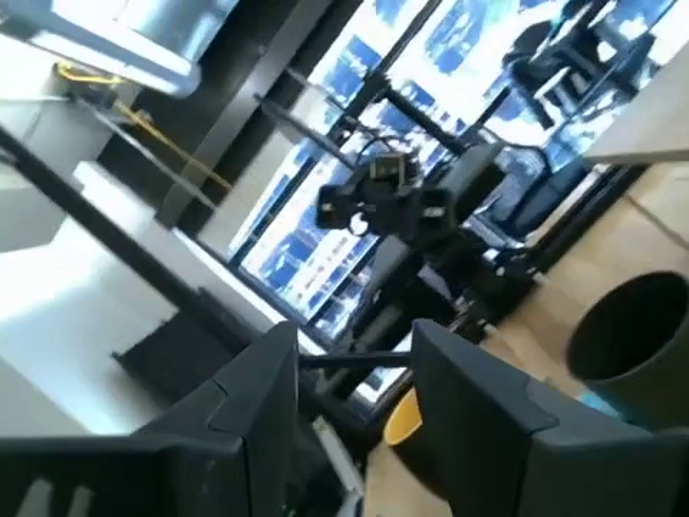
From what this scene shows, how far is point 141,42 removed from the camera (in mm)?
2144

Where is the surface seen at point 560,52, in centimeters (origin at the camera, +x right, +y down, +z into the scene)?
(119.7, -114.6, 265.6)

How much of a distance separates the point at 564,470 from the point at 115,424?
10.730 feet

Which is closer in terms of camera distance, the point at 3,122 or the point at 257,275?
the point at 3,122

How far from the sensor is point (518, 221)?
258.3 centimetres

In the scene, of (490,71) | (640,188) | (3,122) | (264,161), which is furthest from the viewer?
(264,161)

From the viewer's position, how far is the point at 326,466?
893 millimetres

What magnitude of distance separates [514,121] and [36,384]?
357.5 cm

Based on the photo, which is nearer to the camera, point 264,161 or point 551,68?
point 551,68

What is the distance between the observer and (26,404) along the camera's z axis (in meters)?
2.607

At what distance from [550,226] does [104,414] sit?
9.455 ft

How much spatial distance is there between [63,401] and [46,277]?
1.289m

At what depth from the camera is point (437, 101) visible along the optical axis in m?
3.486

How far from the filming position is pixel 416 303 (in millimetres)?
1137

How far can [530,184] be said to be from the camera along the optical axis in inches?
109.95

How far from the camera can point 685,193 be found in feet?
1.865

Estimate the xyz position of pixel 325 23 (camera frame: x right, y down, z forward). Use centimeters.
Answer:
(-15.1, -176.7, 349.9)
